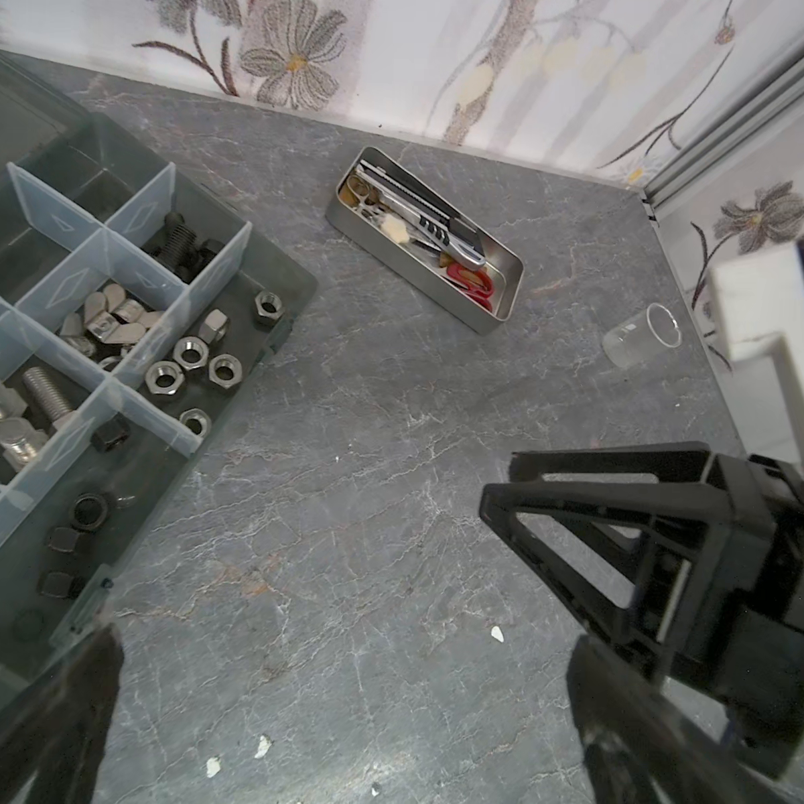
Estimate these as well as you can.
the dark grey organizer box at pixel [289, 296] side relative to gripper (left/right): left
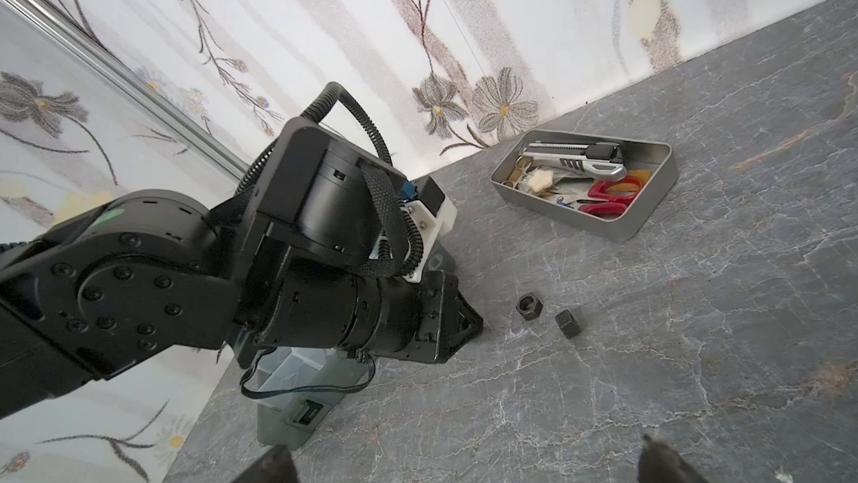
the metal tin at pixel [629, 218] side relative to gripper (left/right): right
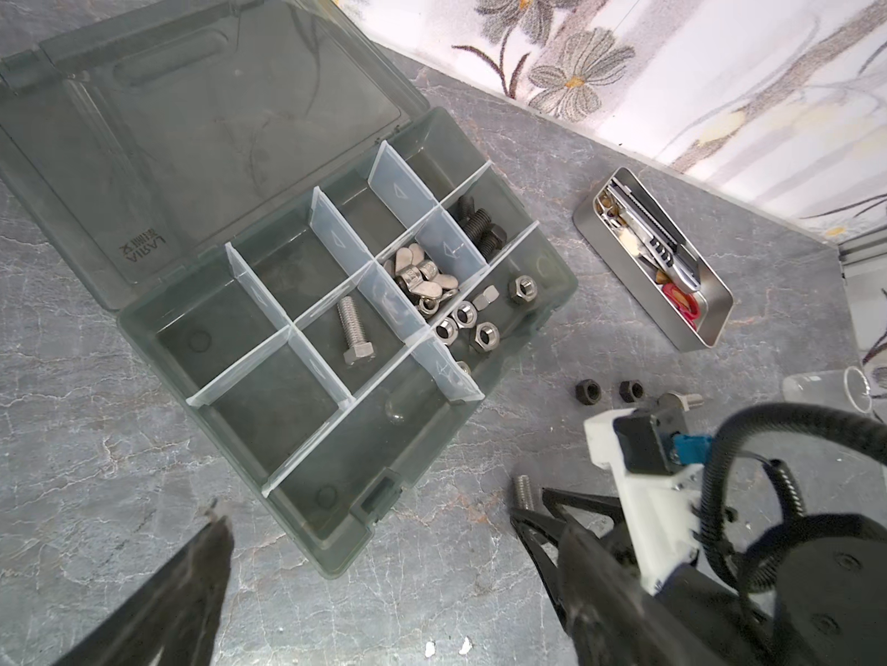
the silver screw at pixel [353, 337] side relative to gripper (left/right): left
